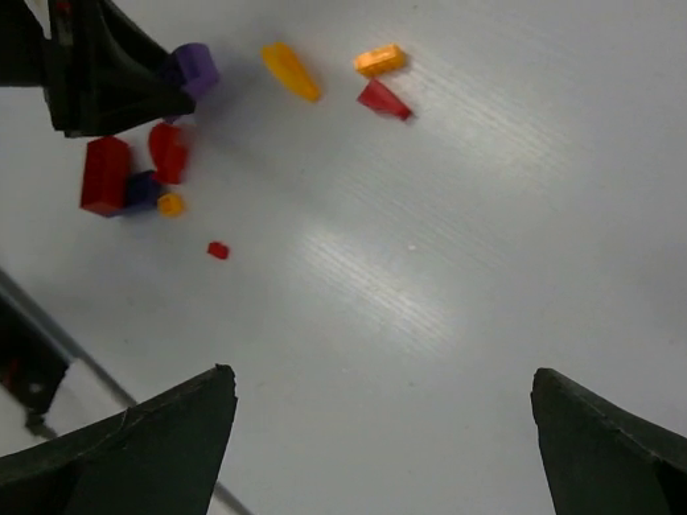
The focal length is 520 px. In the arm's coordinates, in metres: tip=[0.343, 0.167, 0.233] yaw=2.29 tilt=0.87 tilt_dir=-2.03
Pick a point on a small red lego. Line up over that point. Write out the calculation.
Small red lego: pixel (377, 95)
Going straight down, the gripper lands at: (529, 316)
Gap right in the image ≈ -0.104 m
Gap up in the image ≈ 0.151 m
Image right, in the arm's axes = (cos(yaw), sin(yaw)) = (cos(2.29), sin(2.29)) = (-0.659, 0.752)
Image up, in the arm's axes = (-sin(yaw), cos(yaw)) = (-0.752, -0.659)
Move = gap right × image right + gap up × image up = -0.104 × (-0.659, 0.752) + 0.151 × (-0.752, -0.659) = (-0.045, -0.178) m
Goal = tip + move = (0.343, 0.167) + (-0.045, -0.178) = (0.298, -0.011) m
Length of the move = √((-0.045)² + (-0.178)²) = 0.184 m
Lined up before moving (within 0.02 m)? 0.184 ≥ 0.02, so no
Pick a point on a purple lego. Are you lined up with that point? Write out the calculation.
Purple lego: pixel (144, 190)
Going straight down, the gripper lands at: (529, 316)
Gap right in the image ≈ -0.331 m
Gap up in the image ≈ 0.100 m
Image right, in the arm's axes = (cos(yaw), sin(yaw)) = (cos(2.29), sin(2.29)) = (-0.659, 0.752)
Image up, in the arm's axes = (-sin(yaw), cos(yaw)) = (-0.752, -0.659)
Move = gap right × image right + gap up × image up = -0.331 × (-0.659, 0.752) + 0.100 × (-0.752, -0.659) = (0.143, -0.315) m
Goal = tip + move = (0.343, 0.167) + (0.143, -0.315) = (0.486, -0.148) m
Length of the move = √(0.143² + (-0.315)²) = 0.346 m
Lined up (within 0.02 m)? 0.346 ≥ 0.02, so no
